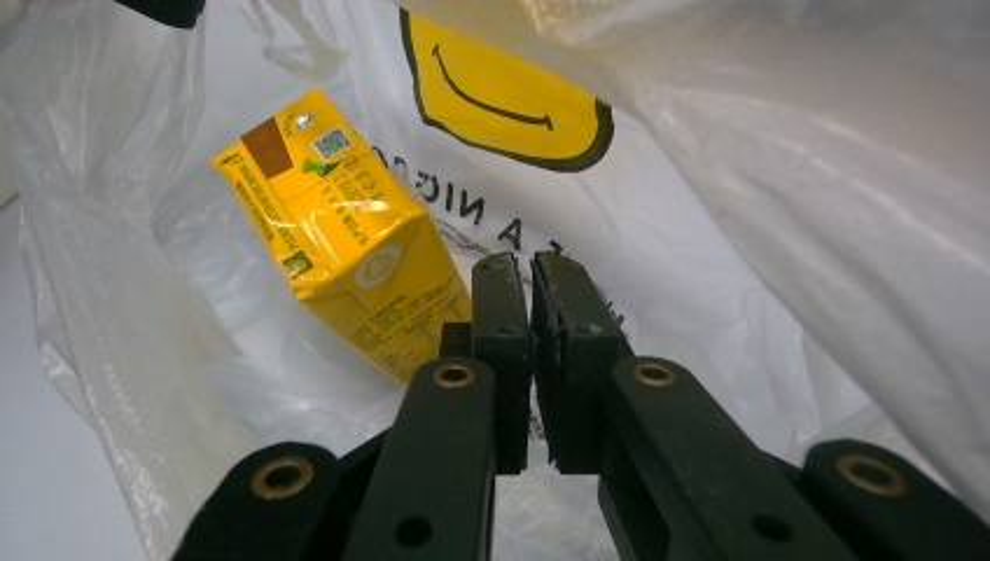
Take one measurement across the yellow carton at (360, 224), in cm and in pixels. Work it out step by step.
Real size ≈ 3.8 cm
Edge pixels: (290, 286), (403, 188)
Apparent size = sqrt((403 - 290)^2 + (286 - 188)^2) = 150 px
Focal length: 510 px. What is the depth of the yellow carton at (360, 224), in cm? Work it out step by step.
Distance = focal length * real size / apparent size = 510 * 3.8 / 150 = 12.9 cm
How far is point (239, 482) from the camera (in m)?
0.06
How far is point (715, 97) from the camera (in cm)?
19.3
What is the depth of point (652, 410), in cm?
6.5
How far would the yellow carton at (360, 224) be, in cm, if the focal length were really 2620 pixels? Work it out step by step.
Distance = focal length * real size / apparent size = 2620 * 3.8 / 150 = 66.4 cm
